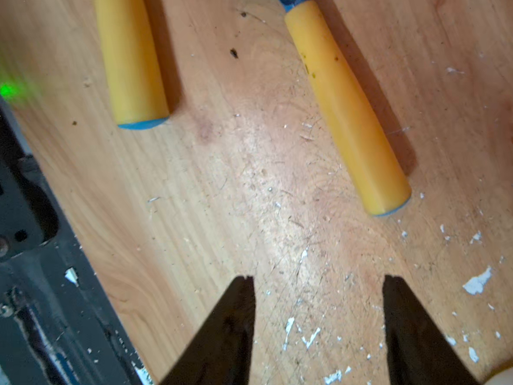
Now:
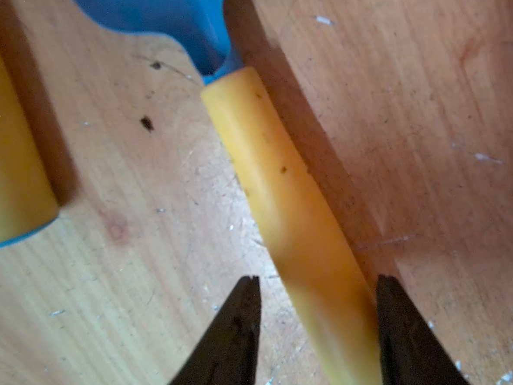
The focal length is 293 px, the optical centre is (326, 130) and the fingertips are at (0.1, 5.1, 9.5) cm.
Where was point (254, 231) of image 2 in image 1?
[300, 127]
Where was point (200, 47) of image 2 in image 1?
out of view
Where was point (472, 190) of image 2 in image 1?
[446, 93]
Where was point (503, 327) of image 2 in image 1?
[472, 195]
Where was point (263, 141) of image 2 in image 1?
[323, 41]
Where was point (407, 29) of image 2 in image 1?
out of view
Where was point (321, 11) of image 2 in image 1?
out of view
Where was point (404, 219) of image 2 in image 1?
[402, 116]
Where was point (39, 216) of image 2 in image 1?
[160, 112]
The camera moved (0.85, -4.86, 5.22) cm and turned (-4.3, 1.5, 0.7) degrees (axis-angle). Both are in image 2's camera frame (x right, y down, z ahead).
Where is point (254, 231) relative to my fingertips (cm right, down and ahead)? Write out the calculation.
Same point in image 1: (300, 127)
Lens distortion: small
Corrected for the turn = (300, 127) rotated by (4.3, -1.5, -0.7) degrees = (292, 105)
Shift in y = 105 - 231 = -126 px
Pixels from centre = 105 - 130 = -25 px
Depth = (focal length * move down - pixels from centre * move ahead) / shift = (293 * (-4.86) - (-25) * 5.22) / (-126) = (-1423.98 - (-130.5)) / (-126) = -1293.48 / (-126) = 10.3 cm
Right of the camera ≈ -2.5 cm
Down from the camera ≈ 3.3 cm
Offset = (right, down, depth) - fingertips = (-2.5, 3.3, 10.3) - (0.1, 5.1, 9.5) = (-2.6, -1.8, 0.8) cm
Between the fingers? maybe
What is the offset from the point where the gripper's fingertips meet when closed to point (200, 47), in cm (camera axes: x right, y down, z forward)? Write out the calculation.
Same point in image 1: out of view, so can't triangulate
Estimated depth ≈ 8.8 cm
Right of the camera ≈ -3.8 cm
Down from the camera ≈ -2.3 cm
Offset = (right, down, depth) - fingertips = (-3.8, -2.3, 8.8) - (0.1, 5.1, 9.5) = (-3.9, -7.4, -0.7) cm
Between the fingers? no
